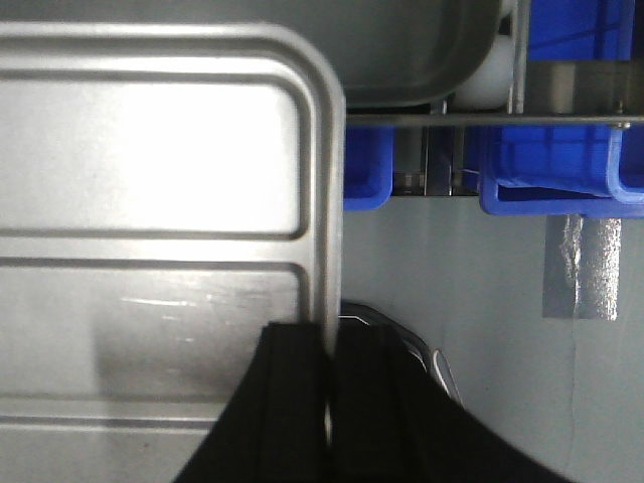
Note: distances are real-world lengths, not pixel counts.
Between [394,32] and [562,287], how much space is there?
0.941 m

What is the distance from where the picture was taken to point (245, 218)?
13.0 cm

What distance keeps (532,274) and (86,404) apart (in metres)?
0.995

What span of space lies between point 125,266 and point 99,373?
0.032 m

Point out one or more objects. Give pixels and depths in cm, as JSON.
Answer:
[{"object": "duller grey tray", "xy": [423, 51], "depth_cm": 21.6}]

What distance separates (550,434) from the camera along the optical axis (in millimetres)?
1050

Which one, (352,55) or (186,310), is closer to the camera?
(186,310)

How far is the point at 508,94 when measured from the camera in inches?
9.14

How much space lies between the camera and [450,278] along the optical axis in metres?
1.000

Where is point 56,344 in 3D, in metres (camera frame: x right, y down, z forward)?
(-0.072, 0.033, 0.137)

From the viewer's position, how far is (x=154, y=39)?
0.392 feet

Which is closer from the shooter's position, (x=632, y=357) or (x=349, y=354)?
(x=349, y=354)

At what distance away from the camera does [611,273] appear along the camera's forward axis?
3.352 ft

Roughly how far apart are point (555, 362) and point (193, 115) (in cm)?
108.6

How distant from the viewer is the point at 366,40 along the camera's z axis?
220 mm

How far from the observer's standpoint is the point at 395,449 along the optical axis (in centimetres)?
7.7

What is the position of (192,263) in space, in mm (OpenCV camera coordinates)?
(-34, 10, 132)

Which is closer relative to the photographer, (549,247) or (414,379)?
(414,379)
